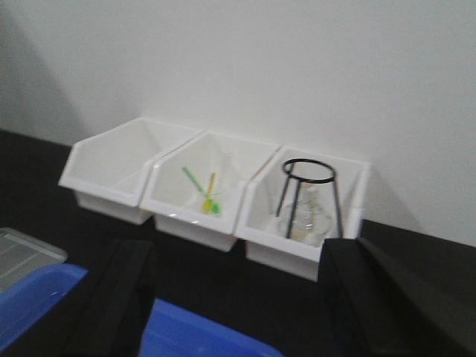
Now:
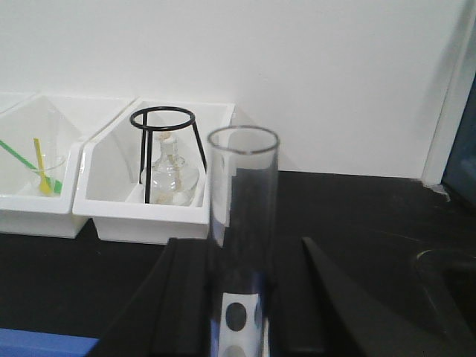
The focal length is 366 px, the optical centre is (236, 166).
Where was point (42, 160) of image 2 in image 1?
[212, 187]
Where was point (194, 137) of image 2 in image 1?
[331, 189]
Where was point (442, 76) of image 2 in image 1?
out of view
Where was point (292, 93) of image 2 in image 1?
[428, 161]
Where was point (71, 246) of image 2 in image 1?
[226, 259]
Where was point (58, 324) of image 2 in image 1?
[217, 319]
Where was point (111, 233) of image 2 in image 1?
[257, 255]
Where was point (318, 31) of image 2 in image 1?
[464, 111]
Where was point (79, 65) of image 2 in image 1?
[244, 114]
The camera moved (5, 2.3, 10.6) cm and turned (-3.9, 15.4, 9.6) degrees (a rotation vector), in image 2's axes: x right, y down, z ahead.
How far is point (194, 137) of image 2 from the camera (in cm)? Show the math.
In image 1: (331, 189)
Lens distortion: small
Corrected for the turn = (331, 189) rotated by (3.9, -15.4, -9.6) degrees = (231, 156)
Shift in x = 231 − 194 = 37 px
Pixels from centre = 231 − 236 = -5 px
Depth = (focal length × move right − pixels from centre × move ahead) / shift = (366 × 5 − (-5) × 10.6) / 37 = (1830 − (-53)) / 37 = 1883 / 37 = 50.9 cm
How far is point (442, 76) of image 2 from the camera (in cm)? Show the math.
In image 1: out of view, so can't triangulate
Estimated depth ≈ 53.6 cm
